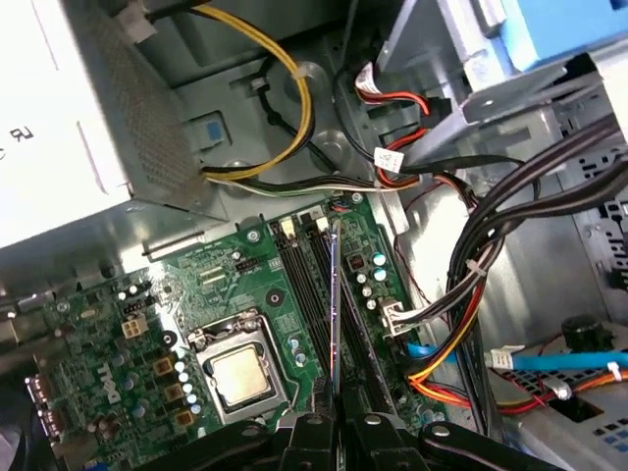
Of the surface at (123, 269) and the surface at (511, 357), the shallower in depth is the surface at (511, 357).
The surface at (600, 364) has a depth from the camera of 209 millimeters.
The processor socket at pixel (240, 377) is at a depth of 249 millimeters.
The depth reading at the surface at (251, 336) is 251 millimeters.
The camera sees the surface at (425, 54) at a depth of 199 millimeters.
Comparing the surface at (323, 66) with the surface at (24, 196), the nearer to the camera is the surface at (24, 196).
